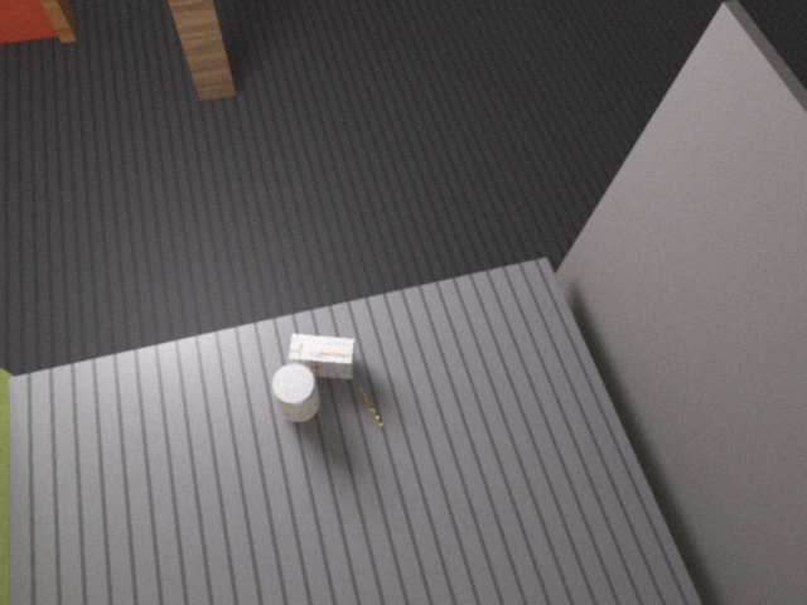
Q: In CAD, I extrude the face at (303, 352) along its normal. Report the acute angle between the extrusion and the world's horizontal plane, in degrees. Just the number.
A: 89
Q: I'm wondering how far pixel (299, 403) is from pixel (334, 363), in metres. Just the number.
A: 0.102
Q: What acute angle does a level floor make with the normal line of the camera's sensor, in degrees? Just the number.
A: 63
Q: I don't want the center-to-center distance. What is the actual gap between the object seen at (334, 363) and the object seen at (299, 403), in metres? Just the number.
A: 0.016
